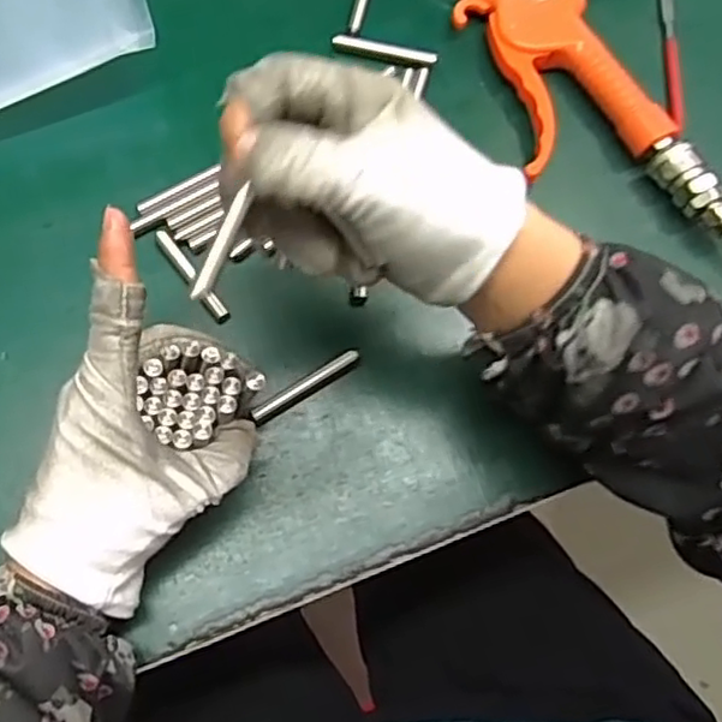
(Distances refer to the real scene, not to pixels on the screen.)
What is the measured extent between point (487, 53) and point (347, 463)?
0.25 metres

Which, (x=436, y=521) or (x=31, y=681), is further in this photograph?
(x=436, y=521)

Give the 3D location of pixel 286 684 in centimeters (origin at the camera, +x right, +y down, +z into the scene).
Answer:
(-5.7, 22.1, 54.3)

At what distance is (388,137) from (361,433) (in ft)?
0.51

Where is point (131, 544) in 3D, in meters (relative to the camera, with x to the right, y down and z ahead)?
(-0.089, 0.070, 0.285)

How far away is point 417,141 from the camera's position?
10.02 inches

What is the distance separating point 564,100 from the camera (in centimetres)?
43.0

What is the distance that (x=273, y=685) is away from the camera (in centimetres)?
54.2

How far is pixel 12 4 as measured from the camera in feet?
1.20

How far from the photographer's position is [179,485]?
0.29m

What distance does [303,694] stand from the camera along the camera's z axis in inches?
21.32

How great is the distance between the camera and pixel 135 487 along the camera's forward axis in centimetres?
28.3

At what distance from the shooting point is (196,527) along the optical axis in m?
0.34

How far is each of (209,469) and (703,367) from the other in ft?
0.59

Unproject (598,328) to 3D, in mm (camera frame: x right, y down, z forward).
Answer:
(78, -13, 275)

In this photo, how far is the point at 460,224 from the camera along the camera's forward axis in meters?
0.26

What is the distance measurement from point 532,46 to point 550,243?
18.5cm

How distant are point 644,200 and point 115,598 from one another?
12.73 inches

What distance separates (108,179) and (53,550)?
0.20 metres
